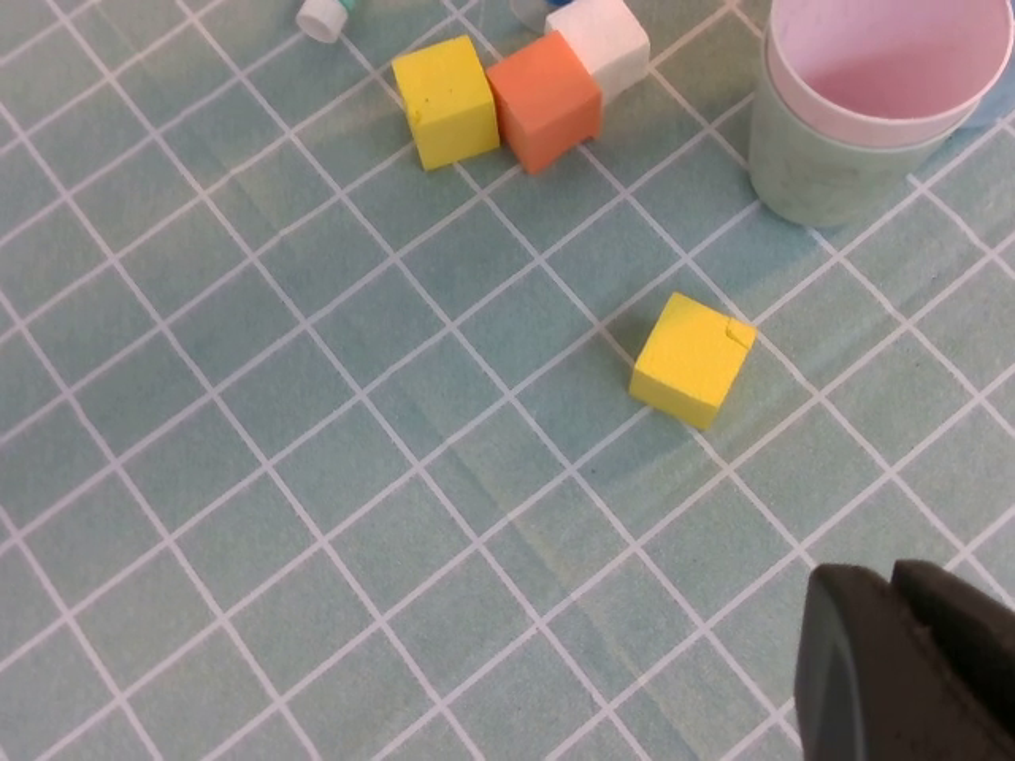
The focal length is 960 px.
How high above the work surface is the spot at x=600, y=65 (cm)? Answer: 3.0 cm
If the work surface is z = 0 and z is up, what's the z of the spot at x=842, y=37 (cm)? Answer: 5.5 cm
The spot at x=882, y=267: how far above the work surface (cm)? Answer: 0.0 cm
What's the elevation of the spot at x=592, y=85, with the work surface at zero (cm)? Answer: 3.7 cm
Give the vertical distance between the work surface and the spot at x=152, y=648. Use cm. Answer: 0.0 cm
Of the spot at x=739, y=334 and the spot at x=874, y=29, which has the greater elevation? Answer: The spot at x=874, y=29
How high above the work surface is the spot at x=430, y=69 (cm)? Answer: 3.7 cm
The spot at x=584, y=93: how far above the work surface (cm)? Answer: 3.7 cm
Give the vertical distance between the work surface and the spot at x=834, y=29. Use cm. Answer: 5.9 cm
